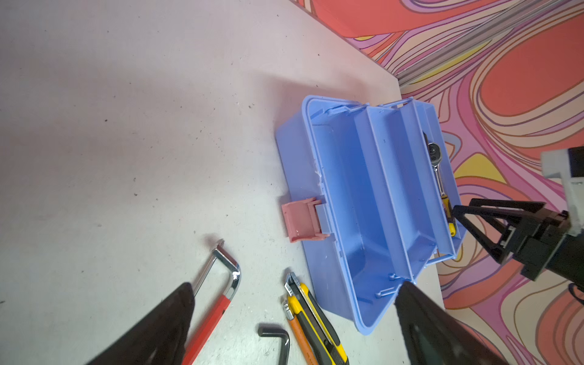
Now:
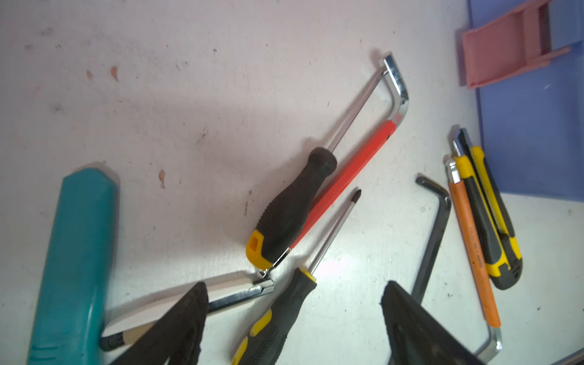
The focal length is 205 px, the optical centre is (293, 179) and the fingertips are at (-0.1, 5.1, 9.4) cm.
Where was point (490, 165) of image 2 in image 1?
[316, 294]
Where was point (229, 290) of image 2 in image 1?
out of view
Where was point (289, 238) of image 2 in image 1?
out of view
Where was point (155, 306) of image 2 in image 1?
out of view
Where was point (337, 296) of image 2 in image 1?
out of view
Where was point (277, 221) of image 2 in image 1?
out of view
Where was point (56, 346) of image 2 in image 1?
out of view
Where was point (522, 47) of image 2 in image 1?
[311, 223]
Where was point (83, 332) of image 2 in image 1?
out of view
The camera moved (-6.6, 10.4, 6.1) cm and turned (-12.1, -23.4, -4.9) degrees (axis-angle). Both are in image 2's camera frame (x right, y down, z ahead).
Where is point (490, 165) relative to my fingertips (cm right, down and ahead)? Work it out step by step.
Match in image 1: (316, 294)
Lens distortion: small
Corrected for the turn = (316, 294) rotated by (12.1, 23.4, 4.9) degrees = (394, 258)
Parallax in x = 394 − 490 = -96 px
Pixels from centre = 394 − 293 = 101 px
Depth = (focal length × move right − pixels from centre × move ahead) ÷ parallax = (205 × (-6.6) − 101 × 6.1) ÷ (-96) = (-1353 − 616.1) ÷ (-96) = -1969.1 ÷ (-96) = 20.5 cm
Right of the camera ≈ 19.7 cm
Down from the camera ≈ -1.2 cm
From the fingertips = (right, down, depth) − fingertips = (19.7, -1.2, 20.5) − (-0.1, 5.1, 9.4) = (19.8, -6.3, 11.1) cm
Between the fingers? no
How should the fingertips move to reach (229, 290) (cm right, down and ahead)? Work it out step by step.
Match in image 1: out of view, so can't triangulate
Estimated depth ≈ 13.8 cm
Right of the camera ≈ -4.4 cm
Down from the camera ≈ 7.0 cm
From the fingertips = (right, down, depth) − fingertips = (-4.4, 7.0, 13.8) − (-0.1, 5.1, 9.4) = (-4.3, 1.9, 4.4) cm
Between the fingers? no
